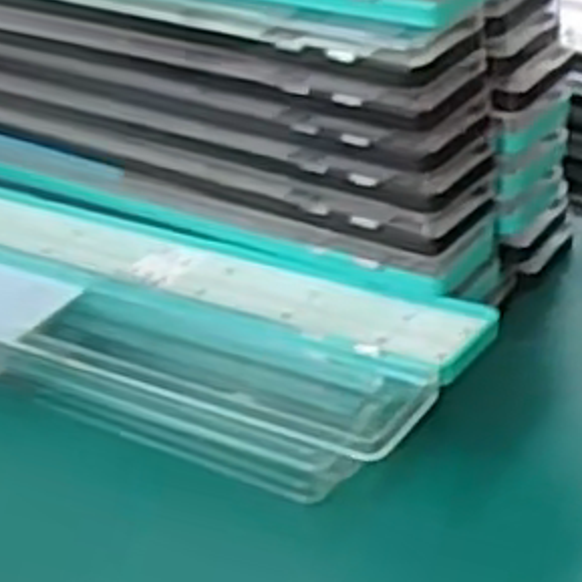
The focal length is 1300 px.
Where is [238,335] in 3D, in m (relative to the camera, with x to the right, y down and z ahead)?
(-0.024, 0.021, 0.605)

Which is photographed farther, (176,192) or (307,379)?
(176,192)

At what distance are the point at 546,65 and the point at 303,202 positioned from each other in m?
0.131

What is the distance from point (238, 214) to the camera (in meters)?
0.678

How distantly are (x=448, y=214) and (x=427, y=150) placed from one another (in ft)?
0.131

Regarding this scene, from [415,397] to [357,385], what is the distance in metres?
0.036

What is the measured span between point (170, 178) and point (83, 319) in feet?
0.321

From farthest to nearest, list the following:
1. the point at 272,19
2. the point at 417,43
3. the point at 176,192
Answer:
the point at 176,192
the point at 272,19
the point at 417,43

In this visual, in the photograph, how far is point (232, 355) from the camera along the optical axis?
1.972ft

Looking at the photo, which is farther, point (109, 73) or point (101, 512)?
point (109, 73)

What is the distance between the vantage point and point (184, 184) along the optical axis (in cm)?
69.7

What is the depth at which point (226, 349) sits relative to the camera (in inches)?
23.76

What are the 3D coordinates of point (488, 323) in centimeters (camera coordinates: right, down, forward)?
(8.7, 1.4, 57.4)

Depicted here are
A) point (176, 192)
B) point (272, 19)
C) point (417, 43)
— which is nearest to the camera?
point (417, 43)

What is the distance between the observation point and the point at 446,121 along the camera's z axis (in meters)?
0.571

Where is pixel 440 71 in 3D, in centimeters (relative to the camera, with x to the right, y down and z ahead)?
(6.2, -9.1, 55.2)

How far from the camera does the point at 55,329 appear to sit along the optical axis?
25.16 inches

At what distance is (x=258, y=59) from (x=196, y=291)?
0.114 m

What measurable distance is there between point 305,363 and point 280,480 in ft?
0.192

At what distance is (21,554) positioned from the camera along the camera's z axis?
587mm

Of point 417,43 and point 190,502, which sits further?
point 190,502

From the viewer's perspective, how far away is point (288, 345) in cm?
59.2

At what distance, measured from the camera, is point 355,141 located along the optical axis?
22.89 inches
